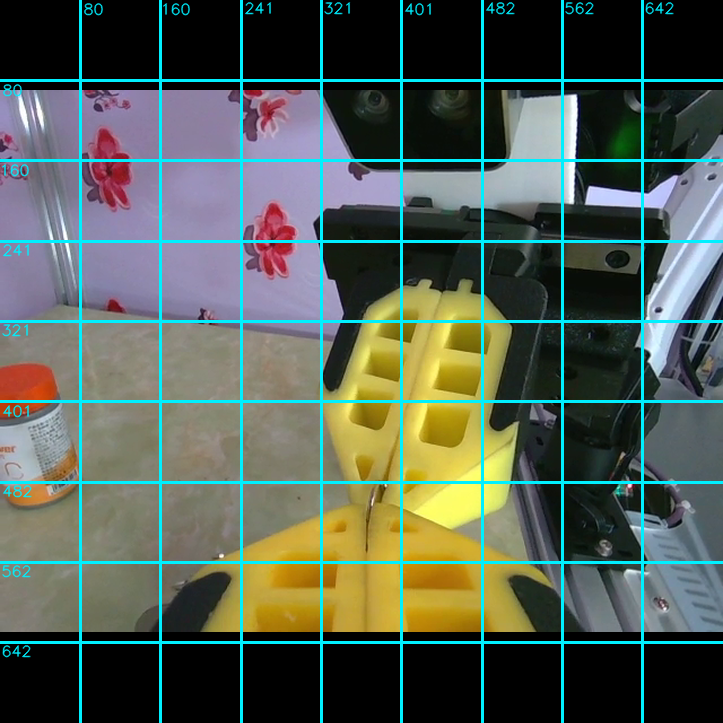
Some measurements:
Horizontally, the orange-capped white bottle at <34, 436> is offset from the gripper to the left.
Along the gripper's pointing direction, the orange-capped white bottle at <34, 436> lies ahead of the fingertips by 19 centimetres.
